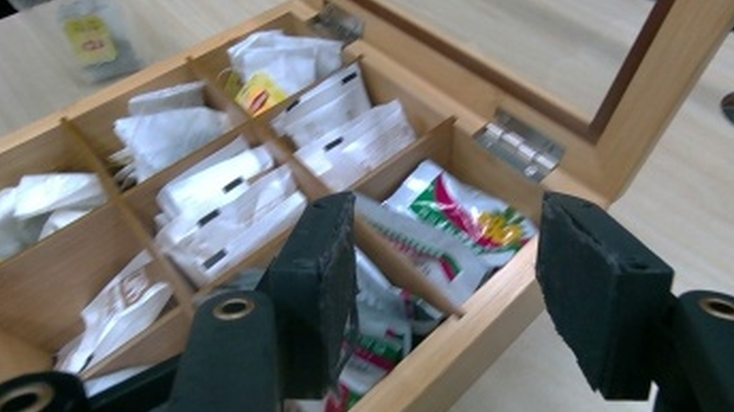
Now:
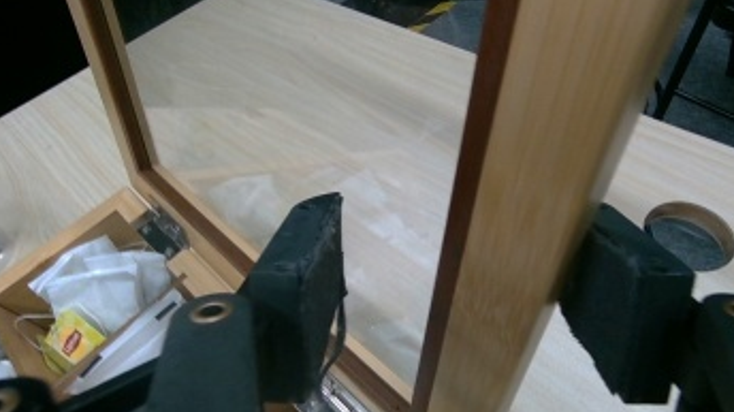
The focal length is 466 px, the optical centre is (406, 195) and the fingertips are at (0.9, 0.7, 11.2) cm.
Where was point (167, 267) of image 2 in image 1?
[344, 52]
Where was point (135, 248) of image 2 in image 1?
[311, 37]
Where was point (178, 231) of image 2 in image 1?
[351, 29]
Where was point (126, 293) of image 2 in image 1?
[307, 69]
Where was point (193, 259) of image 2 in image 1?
[369, 47]
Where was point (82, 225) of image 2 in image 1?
[262, 18]
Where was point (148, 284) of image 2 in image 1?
[322, 67]
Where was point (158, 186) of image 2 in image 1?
out of view
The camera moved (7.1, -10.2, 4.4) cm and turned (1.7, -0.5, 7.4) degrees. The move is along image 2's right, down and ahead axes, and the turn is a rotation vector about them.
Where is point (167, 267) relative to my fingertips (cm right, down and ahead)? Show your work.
In image 1: (344, 52)
Lens distortion: small
Corrected for the turn = (344, 52) rotated by (-1.7, 0.5, -7.4) degrees = (332, 76)
Shift in y = 76 - 267 = -191 px
Pixels from centre = 76 - 195 = -119 px
Depth = (focal length * move down - pixels from centre * move ahead) / shift = (466 * (-10.2) - (-119) * 4.4) / (-191) = (-4753.2 - (-523.6)) / (-191) = -4229.6 / (-191) = 22.1 cm
Right of the camera = (x - centre x) * depth / focal length = (167 - 406) * 22.1 / 466 = -11.3 cm
Down from the camera = (y - centre y) * depth / focal length = (267 - 195) * 22.1 / 466 = 3.4 cm
From the fingertips = (right, down, depth) - fingertips = (-11.3, 3.4, 22.1) - (0.9, 0.7, 11.2) = (-12.2, 2.7, 10.9) cm
Between the fingers? no
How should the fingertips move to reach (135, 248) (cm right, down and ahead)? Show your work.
In image 1: (311, 37)
Lens distortion: small
Corrected for the turn = (311, 37) rotated by (-1.7, 0.5, -7.4) degrees = (298, 66)
Shift in y = 66 - 248 = -182 px
Pixels from centre = 66 - 195 = -129 px
Depth = (focal length * move down - pixels from centre * move ahead) / shift = (466 * (-10.2) - (-129) * 4.4) / (-182) = (-4753.2 - (-567.6)) / (-182) = -4185.6 / (-182) = 23.0 cm
Right of the camera = (x - centre x) * depth / focal length = (135 - 406) * 23.0 / 466 = -13.4 cm
Down from the camera = (y - centre y) * depth / focal length = (248 - 195) * 23.0 / 466 = 2.6 cm
From the fingertips = (right, down, depth) - fingertips = (-13.4, 2.6, 23.0) - (0.9, 0.7, 11.2) = (-14.3, 1.9, 11.8) cm
Between the fingers? no
